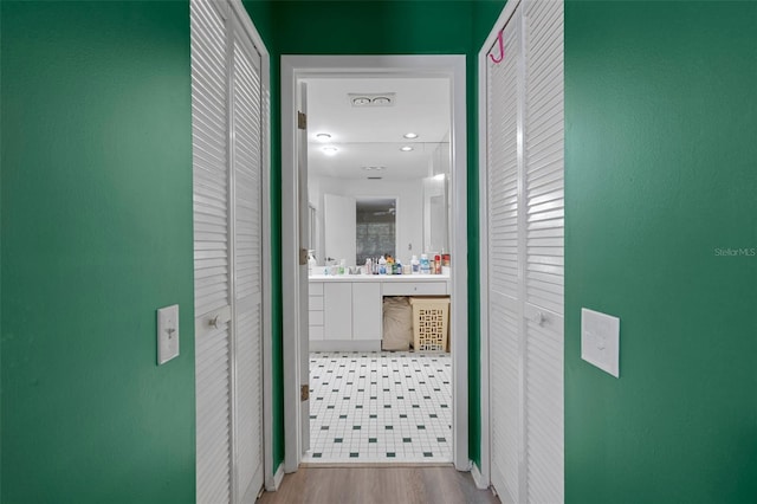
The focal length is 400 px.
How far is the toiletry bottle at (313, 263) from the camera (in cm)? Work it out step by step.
Opposite edges: (312, 250), (312, 275)
Actual span ~ 30.5 cm
Span in pixels = 275 - 250 = 25 px
Depth = focal length * actual span / span in pixels = 400 * 30.5 / 25 = 488.0 cm
